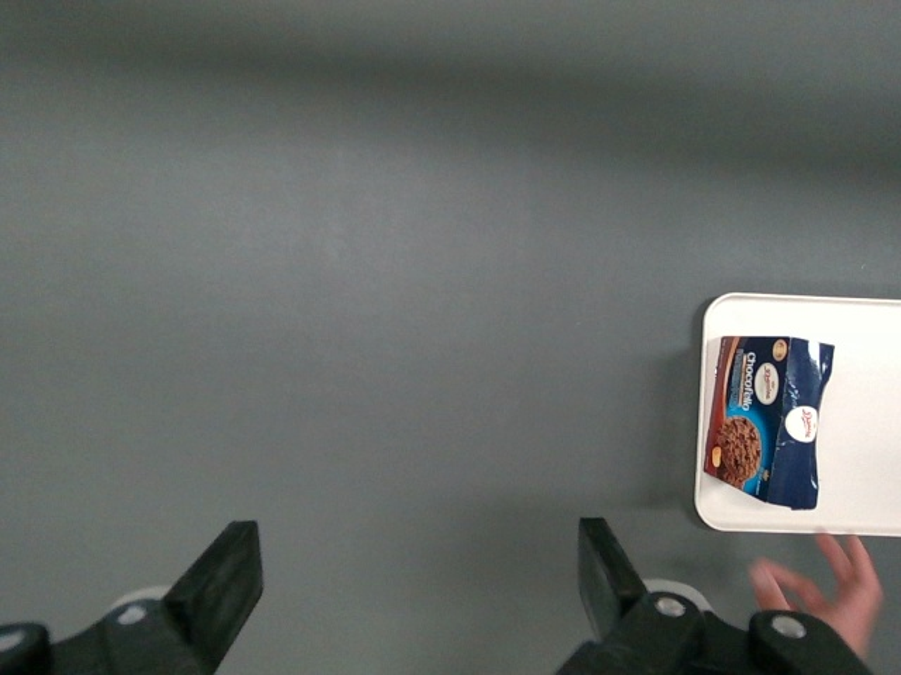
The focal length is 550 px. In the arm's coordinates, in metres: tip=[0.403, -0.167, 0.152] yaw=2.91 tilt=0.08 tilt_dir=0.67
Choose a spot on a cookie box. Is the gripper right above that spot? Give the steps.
Cookie box: at (767, 419)
Spot straight below the gripper: (460, 307)
Offset right in the picture ≈ 0.281 m
Offset up in the picture ≈ -0.093 m
Picture right, in the arm's axes = (cos(yaw), sin(yaw)) = (cos(2.91), sin(2.91)) = (-0.973, 0.230)
Picture up, in the arm's axes = (-sin(yaw), cos(yaw)) = (-0.230, -0.973)
Move = offset right × picture right + offset up × picture up = 0.281 × (-0.973, 0.230) + (-0.093) × (-0.230, -0.973) = (-0.252, 0.155) m
Target = tip + move = (0.403, -0.167) + (-0.252, 0.155) = (0.151, -0.012) m
Length of the move = √((-0.252)² + 0.155²) = 0.296 m
Lined up (within 0.02 m)? 0.296 ≥ 0.02, so no
